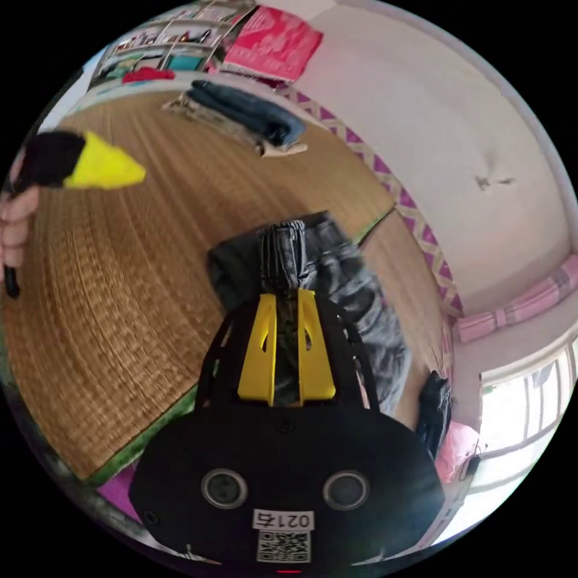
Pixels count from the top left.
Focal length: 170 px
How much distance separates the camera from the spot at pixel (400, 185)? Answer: It's roughly 58.5 in from the lens.
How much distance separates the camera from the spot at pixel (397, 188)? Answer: It's roughly 60.1 in from the lens.
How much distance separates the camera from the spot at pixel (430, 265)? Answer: It's roughly 66.9 in from the lens.
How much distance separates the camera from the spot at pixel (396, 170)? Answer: It's roughly 56.0 in from the lens.
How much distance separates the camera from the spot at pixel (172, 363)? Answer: It's roughly 8.0 in from the lens.
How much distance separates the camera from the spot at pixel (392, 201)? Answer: It's roughly 62.2 in from the lens.
